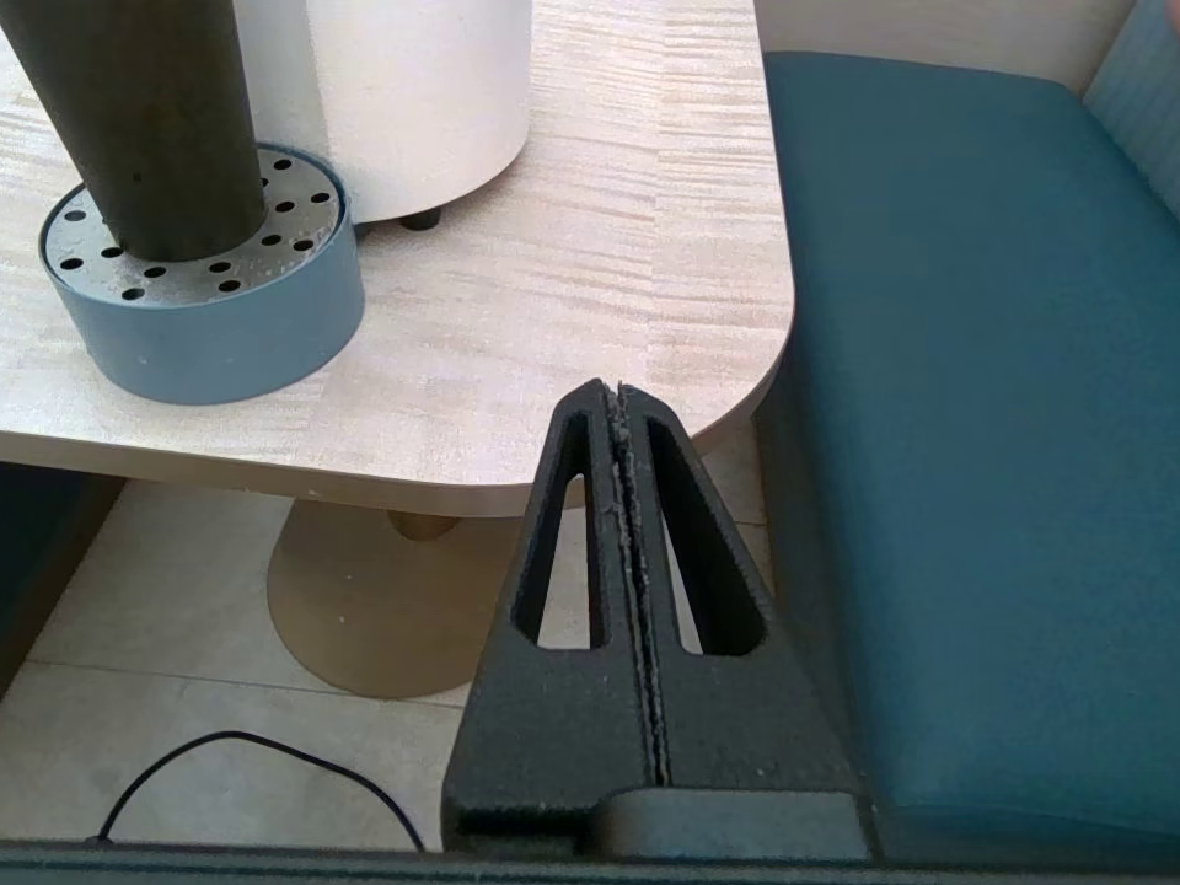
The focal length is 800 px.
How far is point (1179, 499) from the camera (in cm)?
70.1
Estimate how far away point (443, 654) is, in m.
1.049
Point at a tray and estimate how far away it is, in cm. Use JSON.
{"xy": [220, 325], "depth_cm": 29.5}
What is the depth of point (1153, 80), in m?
1.117
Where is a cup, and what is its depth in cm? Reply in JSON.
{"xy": [141, 123], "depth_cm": 26.3}
